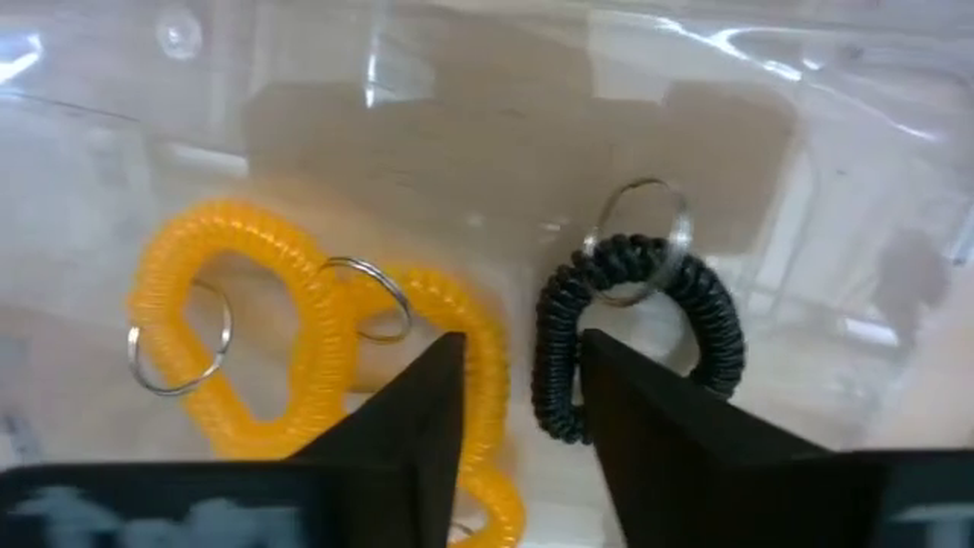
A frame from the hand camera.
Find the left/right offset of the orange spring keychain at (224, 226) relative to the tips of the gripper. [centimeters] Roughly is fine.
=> Should be 6 cm to the left.
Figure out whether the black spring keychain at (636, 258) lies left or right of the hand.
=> Pretty sure it's right.
